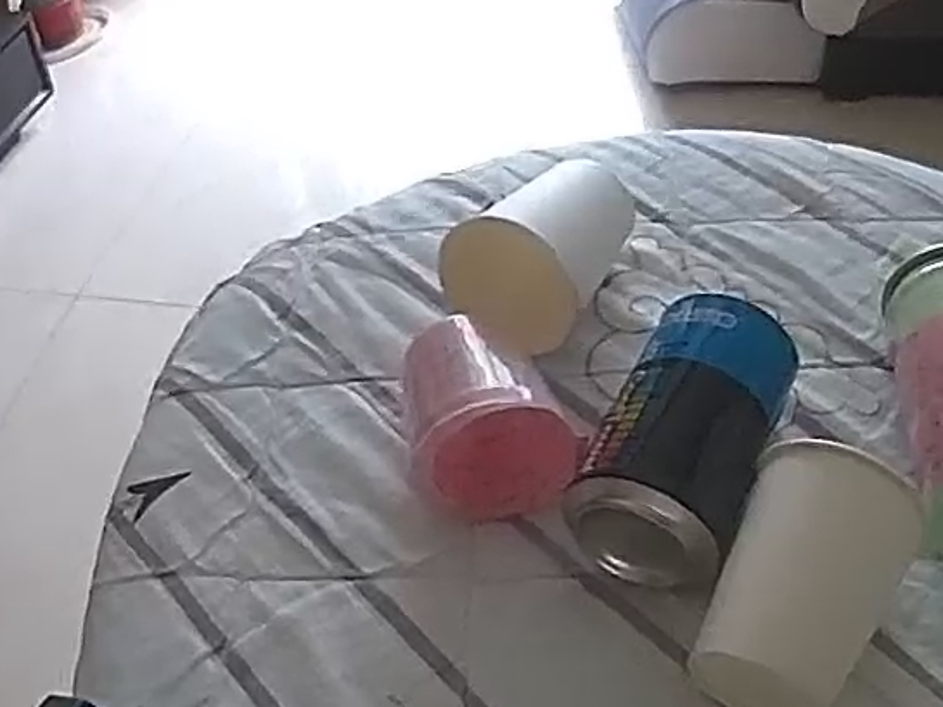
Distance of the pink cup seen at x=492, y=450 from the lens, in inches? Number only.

16.4

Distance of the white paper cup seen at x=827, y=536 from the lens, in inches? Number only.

14.3

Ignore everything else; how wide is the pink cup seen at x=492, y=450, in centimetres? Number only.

8.4

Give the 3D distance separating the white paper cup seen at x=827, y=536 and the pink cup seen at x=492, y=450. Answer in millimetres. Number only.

134

